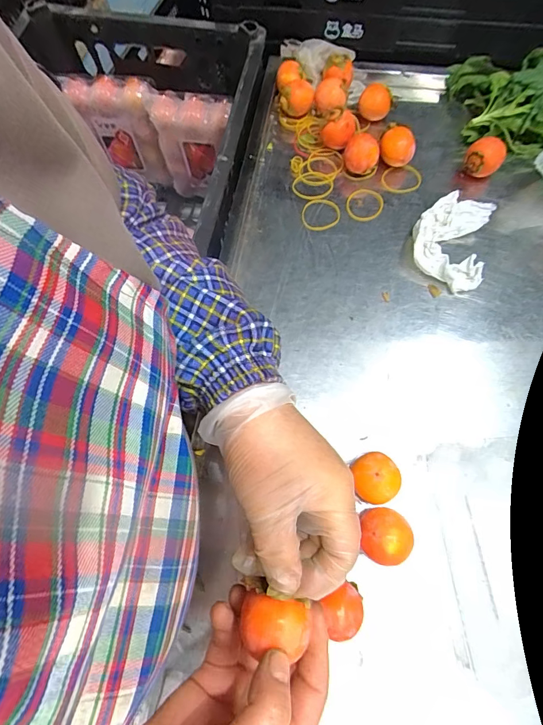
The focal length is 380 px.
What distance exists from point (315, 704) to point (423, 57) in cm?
74.5

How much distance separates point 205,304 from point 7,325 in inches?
5.56

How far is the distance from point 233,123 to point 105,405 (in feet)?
1.346

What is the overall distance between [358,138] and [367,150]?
22 mm

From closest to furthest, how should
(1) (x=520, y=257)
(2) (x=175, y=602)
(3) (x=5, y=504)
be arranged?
(3) (x=5, y=504) < (2) (x=175, y=602) < (1) (x=520, y=257)

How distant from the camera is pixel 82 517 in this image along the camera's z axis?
12.6 cm

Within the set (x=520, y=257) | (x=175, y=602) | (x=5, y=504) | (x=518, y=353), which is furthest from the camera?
(x=520, y=257)

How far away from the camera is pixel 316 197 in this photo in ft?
1.590

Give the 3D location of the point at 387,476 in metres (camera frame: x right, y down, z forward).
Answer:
(0.095, 0.093, 0.314)

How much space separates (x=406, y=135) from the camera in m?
0.478

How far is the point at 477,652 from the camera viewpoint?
1.058ft

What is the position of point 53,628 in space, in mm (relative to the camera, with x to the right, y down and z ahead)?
(-60, 73, 106)

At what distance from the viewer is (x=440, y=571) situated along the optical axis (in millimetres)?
347

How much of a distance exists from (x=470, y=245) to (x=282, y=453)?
392 mm

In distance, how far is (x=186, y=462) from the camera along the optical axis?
20.9cm

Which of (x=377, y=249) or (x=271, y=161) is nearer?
(x=377, y=249)

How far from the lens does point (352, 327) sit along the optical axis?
16.51 inches

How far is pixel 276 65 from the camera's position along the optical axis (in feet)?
1.829

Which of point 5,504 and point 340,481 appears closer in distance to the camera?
point 5,504

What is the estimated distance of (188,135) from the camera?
1.922ft

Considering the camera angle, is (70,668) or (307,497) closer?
(70,668)

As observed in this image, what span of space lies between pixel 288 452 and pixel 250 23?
23.10 inches

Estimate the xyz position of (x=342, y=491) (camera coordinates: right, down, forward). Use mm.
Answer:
(40, 72, 215)
